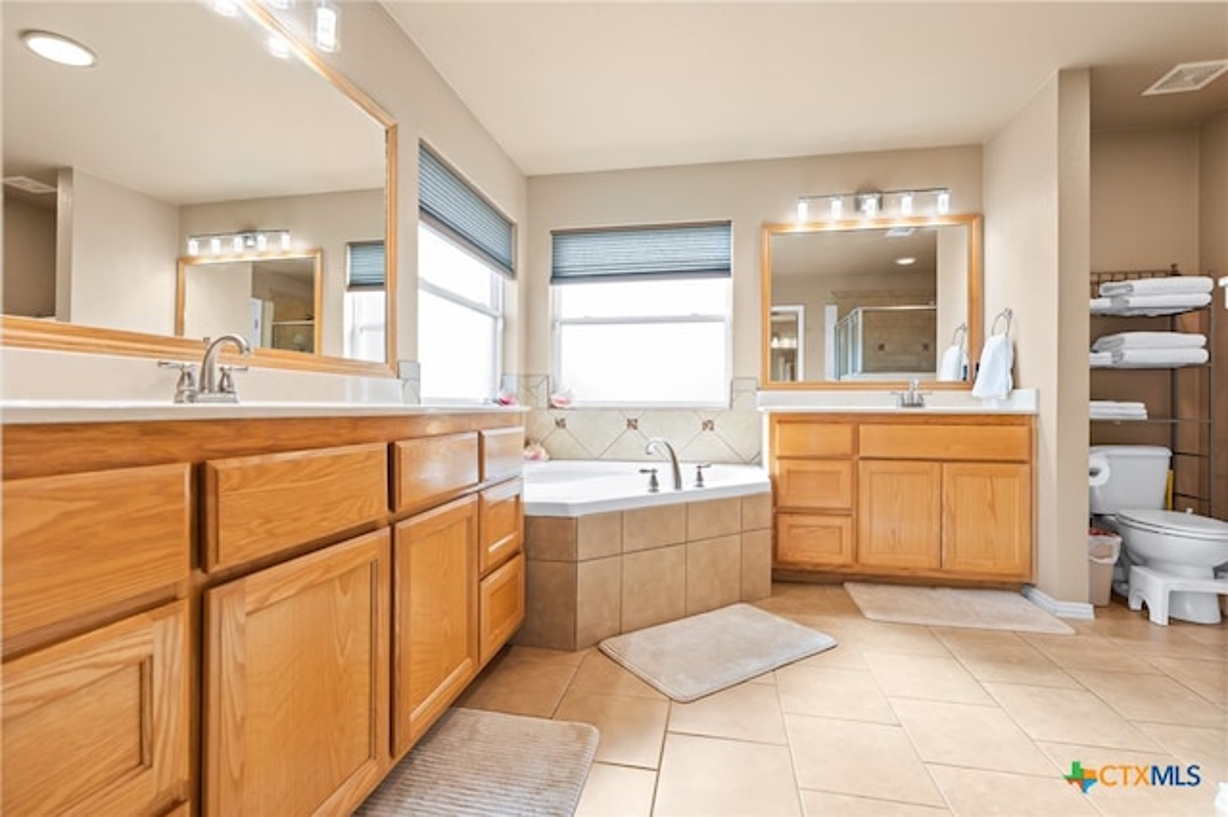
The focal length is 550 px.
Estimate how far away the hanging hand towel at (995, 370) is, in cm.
272.1
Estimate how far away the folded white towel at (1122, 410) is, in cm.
259.0
